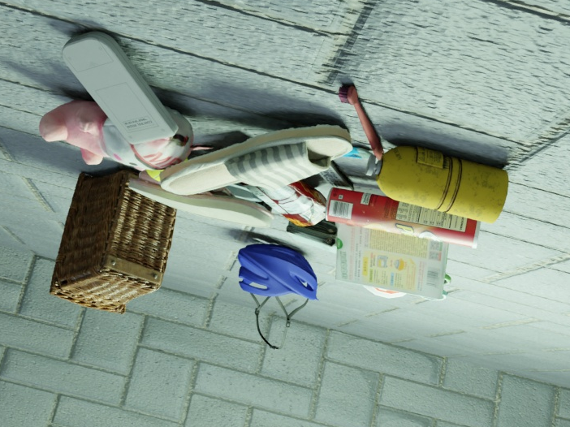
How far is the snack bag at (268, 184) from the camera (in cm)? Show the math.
Edge pixels: (223, 187), (314, 188)
Actual span across the line of sight ≈ 13.7 cm
Span in the image = √((314 - 223)² + (188 - 187)²) = 91 px
Focal length ≈ 750 px
Distance from the camera = focal length × actual span / span in the image = 750 × 13.7 / 91 = 112.9 cm
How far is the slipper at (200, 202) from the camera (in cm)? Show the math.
Edge pixels: (128, 182), (271, 221)
Actual span across the line of sight ≈ 23.4 cm
Span in the image = √((271 - 128)² + (221 - 182)²) = 148 px
Distance from the camera = focal length × actual span / span in the image = 750 × 23.4 / 148 = 118.6 cm
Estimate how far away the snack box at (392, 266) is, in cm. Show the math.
Edge pixels: (335, 257), (450, 278)
Actual span across the line of sight ≈ 17.8 cm
Span in the image = √((450 - 335)² + (278 - 257)²) = 117 px
Distance from the camera = focal length × actual span / span in the image = 750 × 17.8 / 117 = 114.1 cm
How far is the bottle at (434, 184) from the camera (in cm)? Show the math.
Edge pixels: (380, 166), (506, 198)
Actual span across the line of sight ≈ 15.9 cm
Span in the image = √((506 - 380)² + (198 - 166)²) = 130 px
Distance from the camera = focal length × actual span / span in the image = 750 × 15.9 / 130 = 91.7 cm
